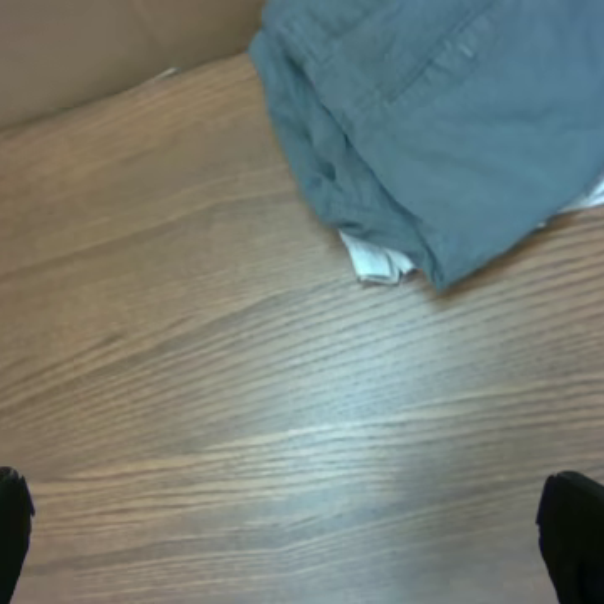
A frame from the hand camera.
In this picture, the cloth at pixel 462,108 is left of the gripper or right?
Right
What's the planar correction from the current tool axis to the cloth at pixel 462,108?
5.0 inches to the right, 1.3 inches up
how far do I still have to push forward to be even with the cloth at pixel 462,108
13.7 inches
